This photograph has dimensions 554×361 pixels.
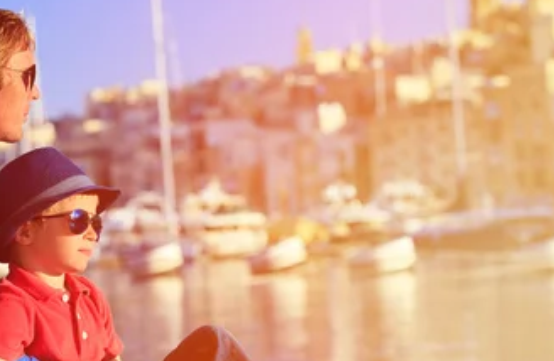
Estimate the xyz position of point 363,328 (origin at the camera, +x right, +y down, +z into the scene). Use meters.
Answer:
(0.80, 1.36, 17.38)

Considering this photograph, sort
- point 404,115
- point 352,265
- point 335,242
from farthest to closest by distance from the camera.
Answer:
point 404,115
point 335,242
point 352,265

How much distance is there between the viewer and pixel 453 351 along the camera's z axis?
1425 cm

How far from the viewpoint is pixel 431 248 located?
3278 centimetres

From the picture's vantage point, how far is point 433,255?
106 feet

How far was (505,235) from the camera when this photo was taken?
32.5 meters

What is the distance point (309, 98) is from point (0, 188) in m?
53.1

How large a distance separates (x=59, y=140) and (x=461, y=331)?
1496 inches

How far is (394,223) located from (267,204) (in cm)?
1294

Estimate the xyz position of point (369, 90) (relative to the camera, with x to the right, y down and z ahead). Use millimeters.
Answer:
(2541, -2493, 52372)

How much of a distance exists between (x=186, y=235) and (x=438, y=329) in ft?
59.1

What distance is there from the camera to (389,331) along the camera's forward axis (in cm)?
1688

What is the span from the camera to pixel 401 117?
44085 millimetres

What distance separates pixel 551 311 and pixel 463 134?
71.6 feet

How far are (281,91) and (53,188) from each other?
5533 centimetres

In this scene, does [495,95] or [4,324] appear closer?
[4,324]

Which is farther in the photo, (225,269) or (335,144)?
(335,144)

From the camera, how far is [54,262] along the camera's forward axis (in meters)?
2.28

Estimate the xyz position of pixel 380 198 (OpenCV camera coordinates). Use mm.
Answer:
(2125, 363, 38748)

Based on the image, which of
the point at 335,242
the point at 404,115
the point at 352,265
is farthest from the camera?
the point at 404,115

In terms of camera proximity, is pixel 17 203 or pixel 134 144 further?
pixel 134 144

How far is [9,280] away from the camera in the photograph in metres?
2.25

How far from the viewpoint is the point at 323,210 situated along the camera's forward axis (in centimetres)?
3850
